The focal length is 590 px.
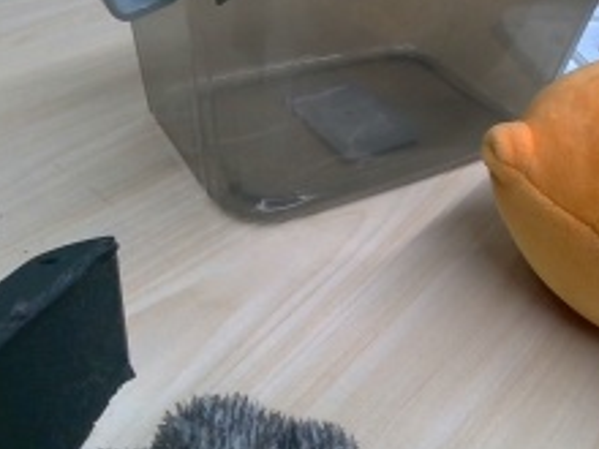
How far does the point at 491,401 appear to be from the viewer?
0.205m

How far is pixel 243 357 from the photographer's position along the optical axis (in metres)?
0.214

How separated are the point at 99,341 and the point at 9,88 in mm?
300

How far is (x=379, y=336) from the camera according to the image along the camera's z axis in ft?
0.735

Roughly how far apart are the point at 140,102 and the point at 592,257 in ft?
0.819

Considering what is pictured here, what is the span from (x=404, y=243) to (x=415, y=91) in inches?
2.64

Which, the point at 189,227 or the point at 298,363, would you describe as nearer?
the point at 298,363

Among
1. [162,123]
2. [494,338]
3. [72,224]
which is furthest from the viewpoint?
[162,123]

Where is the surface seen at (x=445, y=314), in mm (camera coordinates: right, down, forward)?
(58, 36, 233)

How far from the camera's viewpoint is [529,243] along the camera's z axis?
0.703 feet

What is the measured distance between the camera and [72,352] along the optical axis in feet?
0.260

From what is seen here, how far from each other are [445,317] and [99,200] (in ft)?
0.527

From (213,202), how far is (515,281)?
13.9cm

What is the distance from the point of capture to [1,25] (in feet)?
1.292

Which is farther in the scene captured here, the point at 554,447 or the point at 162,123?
the point at 162,123

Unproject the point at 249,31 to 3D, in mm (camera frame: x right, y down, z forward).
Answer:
(-16, -65, 199)

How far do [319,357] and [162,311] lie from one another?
0.063 m

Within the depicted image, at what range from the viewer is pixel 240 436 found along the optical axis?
0.527 feet

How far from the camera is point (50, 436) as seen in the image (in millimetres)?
75

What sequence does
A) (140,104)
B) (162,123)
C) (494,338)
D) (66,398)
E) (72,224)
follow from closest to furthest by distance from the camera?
(66,398)
(494,338)
(72,224)
(162,123)
(140,104)

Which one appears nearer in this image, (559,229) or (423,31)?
(559,229)

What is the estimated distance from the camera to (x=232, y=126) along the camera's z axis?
0.231 meters

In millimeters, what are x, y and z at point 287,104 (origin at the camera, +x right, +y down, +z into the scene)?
(-4, -46, 226)
